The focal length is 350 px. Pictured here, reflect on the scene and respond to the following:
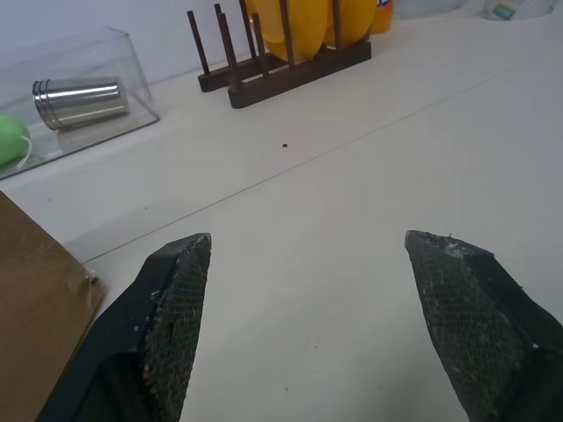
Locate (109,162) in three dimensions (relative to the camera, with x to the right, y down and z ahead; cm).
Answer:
(-17.1, -5.1, 34.0)

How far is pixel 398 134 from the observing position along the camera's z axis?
284 mm

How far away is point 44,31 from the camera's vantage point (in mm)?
459

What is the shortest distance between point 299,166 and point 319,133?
57 mm

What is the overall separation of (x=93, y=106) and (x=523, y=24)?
0.573 meters

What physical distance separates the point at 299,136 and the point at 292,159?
4.1 centimetres

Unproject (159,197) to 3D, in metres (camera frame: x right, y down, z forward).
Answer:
(-0.096, -0.013, 0.271)

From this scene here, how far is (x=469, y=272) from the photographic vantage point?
2.85 inches

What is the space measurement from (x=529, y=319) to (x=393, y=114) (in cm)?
28.1

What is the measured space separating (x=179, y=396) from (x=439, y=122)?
0.285 meters

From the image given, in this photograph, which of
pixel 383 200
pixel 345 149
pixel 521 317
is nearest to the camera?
pixel 521 317

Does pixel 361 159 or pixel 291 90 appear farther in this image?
pixel 291 90

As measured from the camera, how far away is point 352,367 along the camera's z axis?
13.4 centimetres

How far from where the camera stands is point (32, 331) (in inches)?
6.29

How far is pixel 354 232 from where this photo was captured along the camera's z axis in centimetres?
19.9

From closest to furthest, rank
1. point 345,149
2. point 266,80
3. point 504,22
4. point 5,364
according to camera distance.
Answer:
1. point 5,364
2. point 345,149
3. point 266,80
4. point 504,22

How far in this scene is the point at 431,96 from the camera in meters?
0.332

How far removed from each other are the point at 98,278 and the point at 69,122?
289mm

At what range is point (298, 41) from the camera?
404mm

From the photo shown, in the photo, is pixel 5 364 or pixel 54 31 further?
pixel 54 31

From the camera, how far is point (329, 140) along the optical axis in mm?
295

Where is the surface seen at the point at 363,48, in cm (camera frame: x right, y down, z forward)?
(10.4, -21.4, 44.8)

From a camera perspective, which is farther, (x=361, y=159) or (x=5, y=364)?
(x=361, y=159)
